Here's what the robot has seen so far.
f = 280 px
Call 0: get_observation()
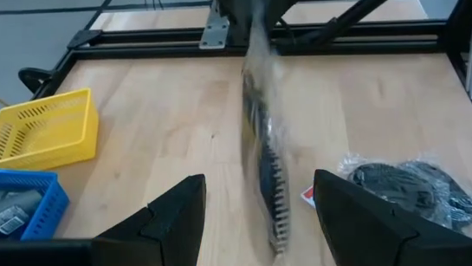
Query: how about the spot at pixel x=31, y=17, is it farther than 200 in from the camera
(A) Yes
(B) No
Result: B
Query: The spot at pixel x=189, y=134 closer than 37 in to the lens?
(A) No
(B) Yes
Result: B
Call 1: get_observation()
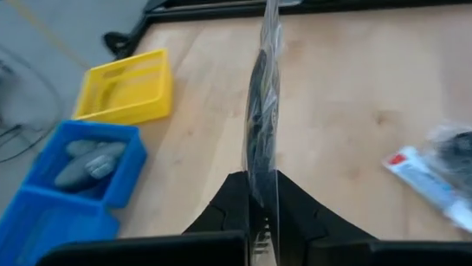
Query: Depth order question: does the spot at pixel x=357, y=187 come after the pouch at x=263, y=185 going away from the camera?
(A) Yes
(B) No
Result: A
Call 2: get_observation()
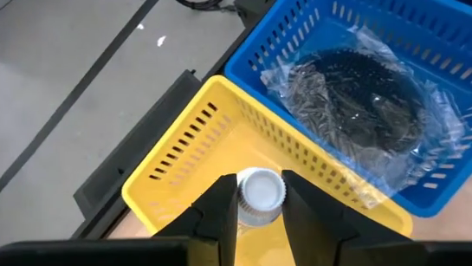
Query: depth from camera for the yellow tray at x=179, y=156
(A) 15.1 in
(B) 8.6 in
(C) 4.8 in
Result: B
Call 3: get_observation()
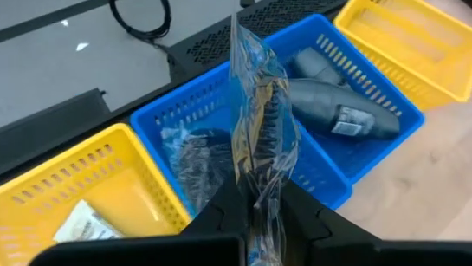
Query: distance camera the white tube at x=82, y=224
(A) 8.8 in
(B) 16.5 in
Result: A
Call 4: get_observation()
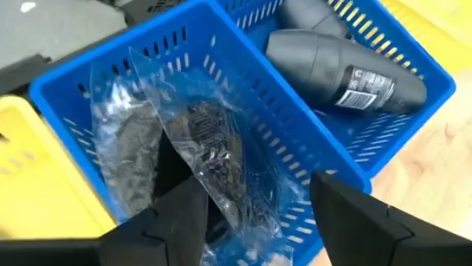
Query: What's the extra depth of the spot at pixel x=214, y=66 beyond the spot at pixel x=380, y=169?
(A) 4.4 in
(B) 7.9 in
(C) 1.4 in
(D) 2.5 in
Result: C
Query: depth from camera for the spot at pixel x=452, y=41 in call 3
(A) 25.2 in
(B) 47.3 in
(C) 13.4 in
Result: C
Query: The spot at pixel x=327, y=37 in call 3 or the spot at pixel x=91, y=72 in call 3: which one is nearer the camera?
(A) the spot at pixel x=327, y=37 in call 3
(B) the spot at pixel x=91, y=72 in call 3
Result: A
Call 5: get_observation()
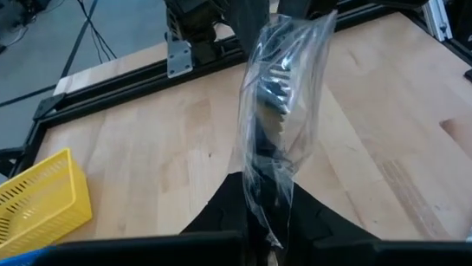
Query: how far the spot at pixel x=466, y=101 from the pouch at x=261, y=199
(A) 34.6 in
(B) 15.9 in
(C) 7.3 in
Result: B
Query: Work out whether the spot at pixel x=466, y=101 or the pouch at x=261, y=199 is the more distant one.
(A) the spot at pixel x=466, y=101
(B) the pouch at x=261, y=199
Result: A
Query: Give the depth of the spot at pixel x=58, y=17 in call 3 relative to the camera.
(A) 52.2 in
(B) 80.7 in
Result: A
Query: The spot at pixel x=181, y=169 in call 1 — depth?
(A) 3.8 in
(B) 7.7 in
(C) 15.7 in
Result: C
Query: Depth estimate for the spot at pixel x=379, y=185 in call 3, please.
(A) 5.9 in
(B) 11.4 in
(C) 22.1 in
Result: B
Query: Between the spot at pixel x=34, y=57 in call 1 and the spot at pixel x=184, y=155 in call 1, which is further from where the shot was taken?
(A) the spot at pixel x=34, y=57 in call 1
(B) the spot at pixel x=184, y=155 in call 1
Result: A
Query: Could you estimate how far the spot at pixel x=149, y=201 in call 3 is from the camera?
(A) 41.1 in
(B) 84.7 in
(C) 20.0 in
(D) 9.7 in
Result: D
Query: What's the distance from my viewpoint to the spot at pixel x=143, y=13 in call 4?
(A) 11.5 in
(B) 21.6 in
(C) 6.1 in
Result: B
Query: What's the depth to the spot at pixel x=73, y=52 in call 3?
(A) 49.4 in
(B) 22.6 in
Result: A
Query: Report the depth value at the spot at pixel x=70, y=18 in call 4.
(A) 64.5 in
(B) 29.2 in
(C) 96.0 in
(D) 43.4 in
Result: D
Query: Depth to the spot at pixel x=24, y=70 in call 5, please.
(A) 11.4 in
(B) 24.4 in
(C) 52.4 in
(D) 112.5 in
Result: D
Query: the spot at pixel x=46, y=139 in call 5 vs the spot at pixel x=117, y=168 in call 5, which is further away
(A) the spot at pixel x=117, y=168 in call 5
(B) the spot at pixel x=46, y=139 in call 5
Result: B
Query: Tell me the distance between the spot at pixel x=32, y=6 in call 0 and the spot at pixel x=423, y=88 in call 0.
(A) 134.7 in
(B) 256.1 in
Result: A
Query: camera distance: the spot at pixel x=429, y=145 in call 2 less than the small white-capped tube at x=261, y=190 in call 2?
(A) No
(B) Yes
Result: A
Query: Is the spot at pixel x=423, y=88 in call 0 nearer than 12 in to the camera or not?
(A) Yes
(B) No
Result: B
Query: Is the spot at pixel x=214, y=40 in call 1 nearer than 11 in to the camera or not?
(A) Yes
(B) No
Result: B
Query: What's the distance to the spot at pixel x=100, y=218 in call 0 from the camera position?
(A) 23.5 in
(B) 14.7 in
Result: B
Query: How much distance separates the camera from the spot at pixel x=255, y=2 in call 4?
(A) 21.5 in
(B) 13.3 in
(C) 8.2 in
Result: C
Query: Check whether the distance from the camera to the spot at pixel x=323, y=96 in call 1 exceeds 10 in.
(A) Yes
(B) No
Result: A
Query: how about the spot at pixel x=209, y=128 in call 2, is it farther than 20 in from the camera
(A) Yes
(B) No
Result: B
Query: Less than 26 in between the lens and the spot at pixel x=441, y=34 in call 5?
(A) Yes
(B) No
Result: A
